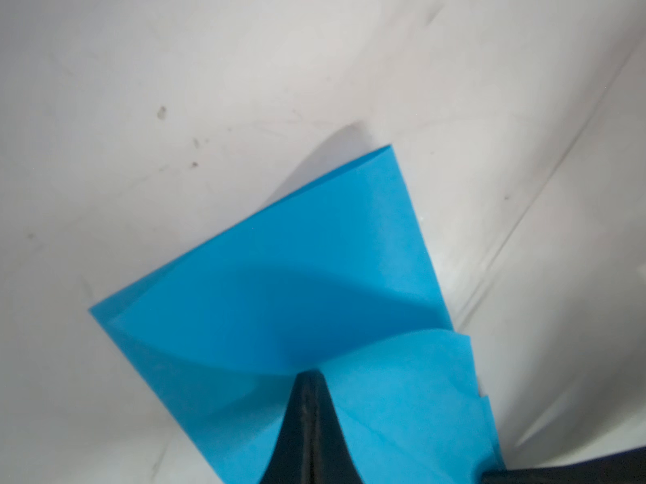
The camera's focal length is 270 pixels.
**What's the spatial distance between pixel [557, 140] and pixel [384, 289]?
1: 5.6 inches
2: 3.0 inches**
2: 3.0 inches

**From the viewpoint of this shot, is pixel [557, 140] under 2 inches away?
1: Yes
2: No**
2: No

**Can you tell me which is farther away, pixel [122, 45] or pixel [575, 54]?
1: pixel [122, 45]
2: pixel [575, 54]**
2: pixel [575, 54]

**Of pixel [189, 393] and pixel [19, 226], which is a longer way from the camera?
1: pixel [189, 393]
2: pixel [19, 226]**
1: pixel [189, 393]

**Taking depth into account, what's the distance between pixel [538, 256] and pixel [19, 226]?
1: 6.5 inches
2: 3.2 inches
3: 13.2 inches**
1: 6.5 inches

